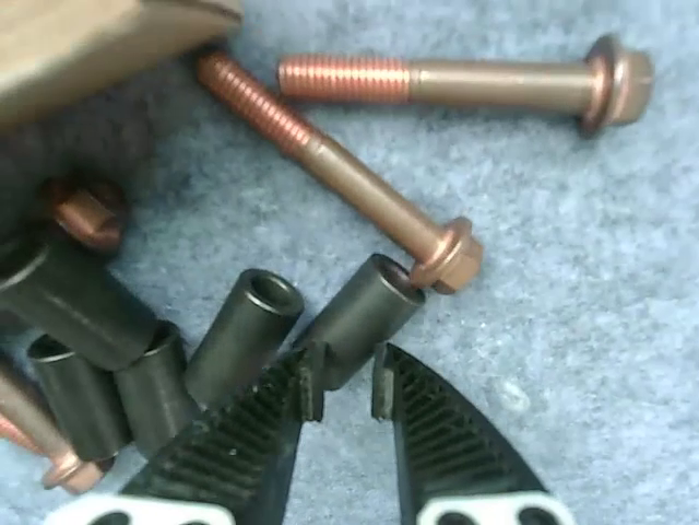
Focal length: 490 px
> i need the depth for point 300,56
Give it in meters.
Roughly 0.102 meters.
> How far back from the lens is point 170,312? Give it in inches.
Maybe 5.2 inches.
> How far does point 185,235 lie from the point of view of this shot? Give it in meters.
It's 0.123 meters away.
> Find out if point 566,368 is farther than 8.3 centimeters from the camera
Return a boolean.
True
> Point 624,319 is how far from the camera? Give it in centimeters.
The camera is 13.4 centimeters from point 624,319.
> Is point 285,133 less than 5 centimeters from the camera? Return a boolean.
False
